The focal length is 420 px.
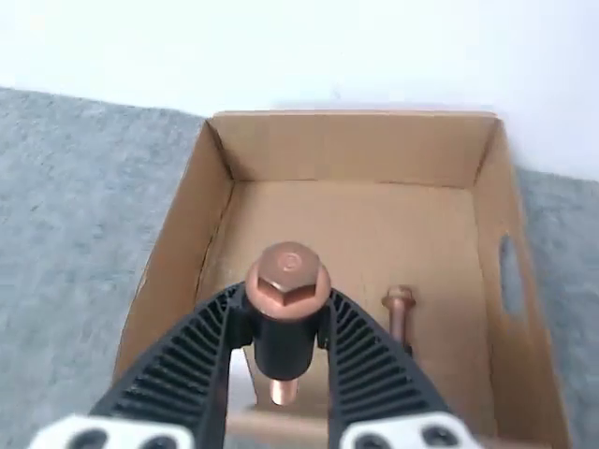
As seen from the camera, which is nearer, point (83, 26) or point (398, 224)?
point (398, 224)

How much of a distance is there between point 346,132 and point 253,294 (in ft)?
0.649

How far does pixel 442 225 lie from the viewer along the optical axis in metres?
0.304

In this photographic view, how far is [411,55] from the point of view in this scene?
11.26 inches

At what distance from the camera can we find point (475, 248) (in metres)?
0.288

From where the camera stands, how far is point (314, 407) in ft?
0.790

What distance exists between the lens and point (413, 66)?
11.50 inches

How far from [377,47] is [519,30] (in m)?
0.087

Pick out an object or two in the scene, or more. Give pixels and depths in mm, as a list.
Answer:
- held bolt (287, 275): 107 mm
- held sleeve (284, 348): 117 mm

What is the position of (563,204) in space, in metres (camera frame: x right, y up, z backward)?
(0.186, 0.015, -0.310)

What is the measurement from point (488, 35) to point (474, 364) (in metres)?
0.199

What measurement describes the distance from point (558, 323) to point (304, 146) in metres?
0.198

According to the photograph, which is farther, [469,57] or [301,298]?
[469,57]

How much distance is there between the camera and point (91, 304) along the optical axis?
294mm

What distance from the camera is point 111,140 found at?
0.396m

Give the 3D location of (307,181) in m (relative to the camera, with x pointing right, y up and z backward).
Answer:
(-0.001, 0.034, -0.329)

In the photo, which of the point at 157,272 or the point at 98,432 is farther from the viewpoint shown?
the point at 157,272

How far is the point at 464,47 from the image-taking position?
0.889 ft
